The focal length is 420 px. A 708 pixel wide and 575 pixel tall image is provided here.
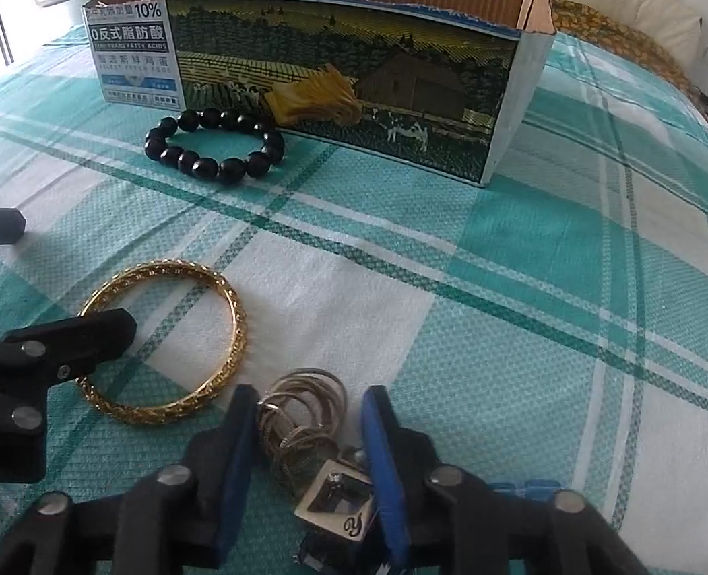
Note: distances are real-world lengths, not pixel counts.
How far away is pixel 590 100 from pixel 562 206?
20.3cm

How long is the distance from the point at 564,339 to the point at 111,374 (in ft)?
0.563

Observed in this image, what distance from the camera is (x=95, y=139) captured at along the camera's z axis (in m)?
0.213

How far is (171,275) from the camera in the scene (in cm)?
15.3

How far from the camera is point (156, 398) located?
121 mm

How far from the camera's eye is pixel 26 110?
0.244 m

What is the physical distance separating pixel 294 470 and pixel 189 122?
7.81 inches

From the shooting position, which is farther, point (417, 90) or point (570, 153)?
point (570, 153)

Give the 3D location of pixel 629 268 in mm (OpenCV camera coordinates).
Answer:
(144, -10, 180)

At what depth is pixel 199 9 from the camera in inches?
6.74

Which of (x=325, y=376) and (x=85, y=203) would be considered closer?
(x=325, y=376)

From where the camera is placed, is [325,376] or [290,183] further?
[290,183]

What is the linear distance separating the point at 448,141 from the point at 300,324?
0.384ft

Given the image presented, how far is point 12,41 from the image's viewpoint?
1679mm

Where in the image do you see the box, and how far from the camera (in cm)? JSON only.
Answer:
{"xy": [316, 50], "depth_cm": 17.6}

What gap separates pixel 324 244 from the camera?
16.9 centimetres

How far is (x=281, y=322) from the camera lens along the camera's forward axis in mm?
145

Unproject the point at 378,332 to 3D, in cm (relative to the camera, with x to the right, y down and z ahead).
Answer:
(0.9, 1.6, 14.6)
